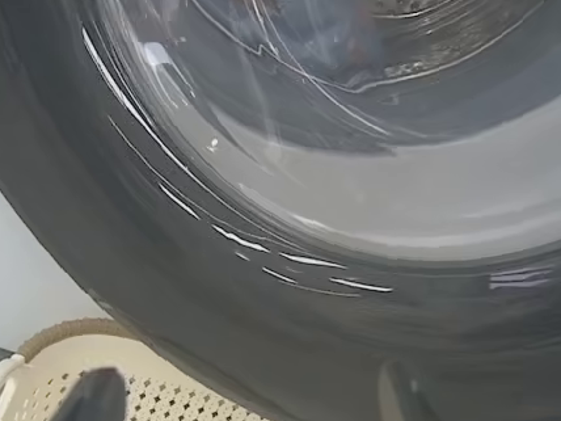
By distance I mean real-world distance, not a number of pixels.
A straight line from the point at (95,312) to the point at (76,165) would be 176 millimeters long.
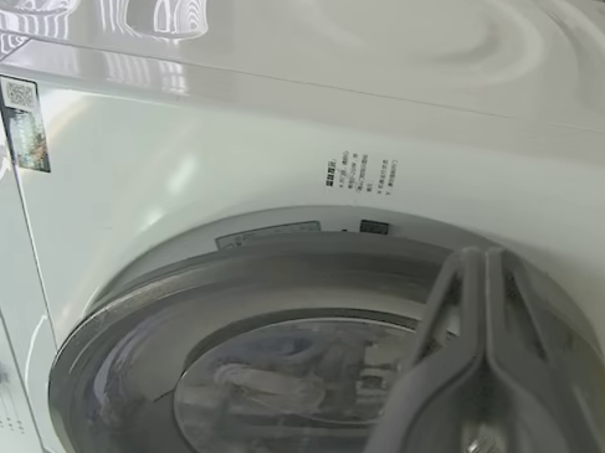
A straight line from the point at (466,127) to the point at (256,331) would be 217 millimeters long.
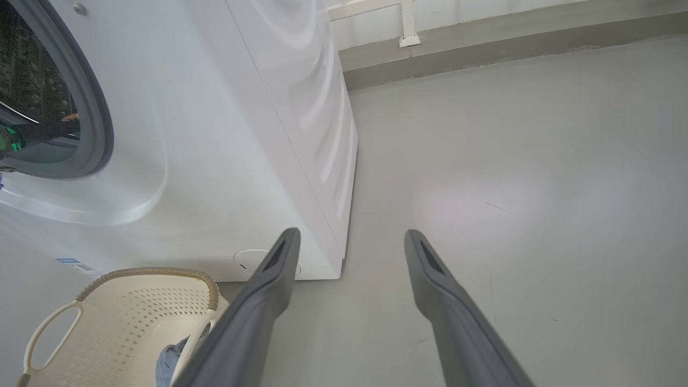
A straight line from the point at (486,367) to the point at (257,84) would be 253 millimeters long.
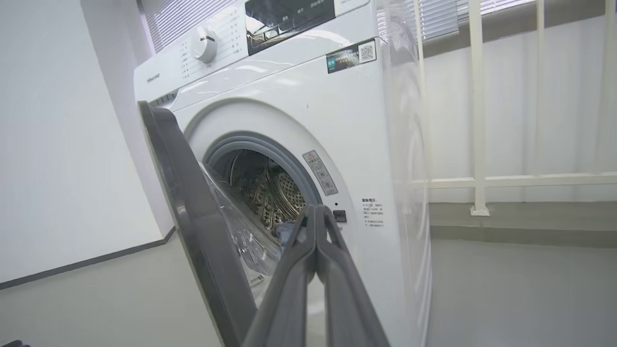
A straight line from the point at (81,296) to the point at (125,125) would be 951 millimeters long.
